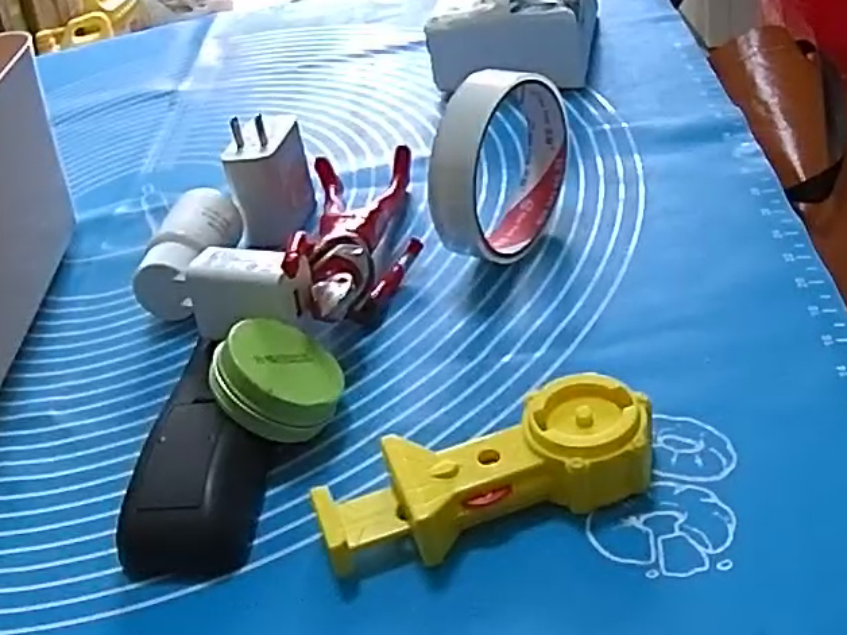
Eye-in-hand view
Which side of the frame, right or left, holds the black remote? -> left
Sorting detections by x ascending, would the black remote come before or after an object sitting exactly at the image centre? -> before
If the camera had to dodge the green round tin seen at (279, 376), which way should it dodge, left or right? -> right
